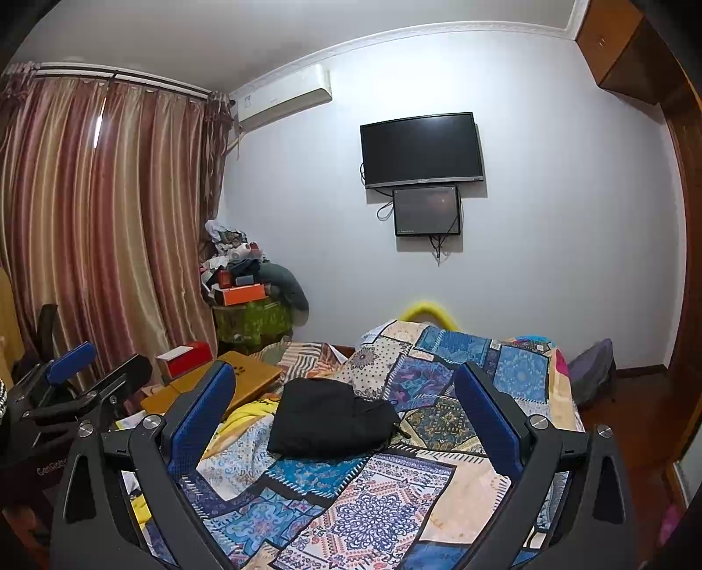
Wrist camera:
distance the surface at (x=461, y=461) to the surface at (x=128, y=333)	1.755 metres
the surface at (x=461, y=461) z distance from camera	0.387 metres
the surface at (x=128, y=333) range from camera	1.260 metres
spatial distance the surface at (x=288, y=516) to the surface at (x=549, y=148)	1.922 metres
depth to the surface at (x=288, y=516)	0.337 metres
